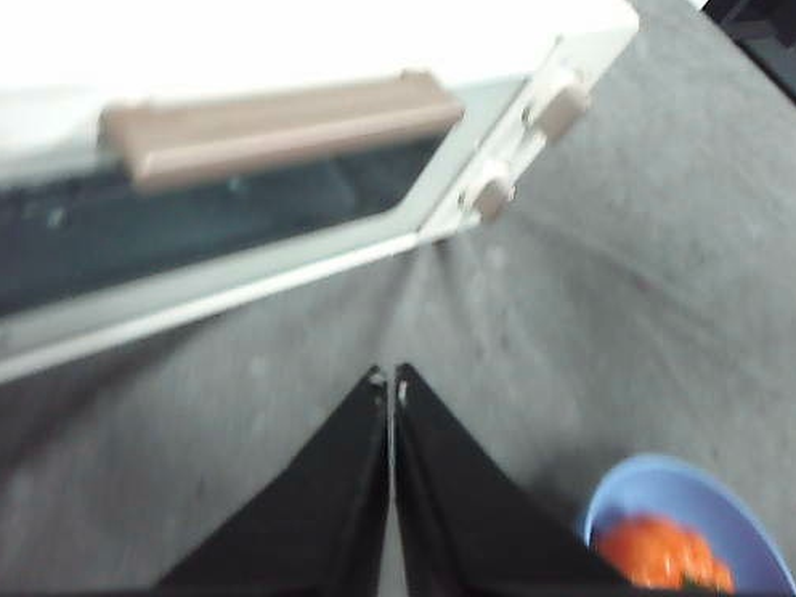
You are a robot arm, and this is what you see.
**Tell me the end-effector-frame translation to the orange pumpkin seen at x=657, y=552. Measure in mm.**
The fingertips need to go 132 millimetres to the right, 218 millimetres down and 180 millimetres forward.

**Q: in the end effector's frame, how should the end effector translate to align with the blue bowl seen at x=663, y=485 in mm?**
153 millimetres to the right and 219 millimetres down to line up with the blue bowl seen at x=663, y=485.

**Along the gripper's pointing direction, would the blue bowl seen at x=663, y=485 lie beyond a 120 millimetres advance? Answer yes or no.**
yes

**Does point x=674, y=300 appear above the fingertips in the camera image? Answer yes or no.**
Yes.

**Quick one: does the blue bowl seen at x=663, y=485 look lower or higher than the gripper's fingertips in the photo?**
In the photo, the blue bowl seen at x=663, y=485 appears lower than the gripper's fingertips.

